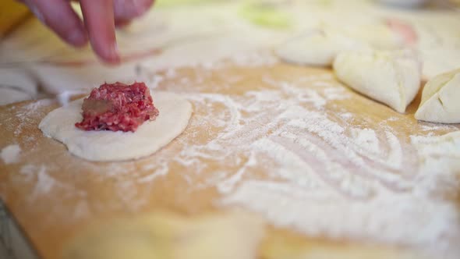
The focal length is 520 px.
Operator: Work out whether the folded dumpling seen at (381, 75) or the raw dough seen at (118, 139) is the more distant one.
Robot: That would be the folded dumpling.
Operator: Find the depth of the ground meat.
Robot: It's 13.1 in away.
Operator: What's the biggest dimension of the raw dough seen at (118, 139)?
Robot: It's 3.5 in long.
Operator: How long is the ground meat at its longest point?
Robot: I'd guess 2.0 in.
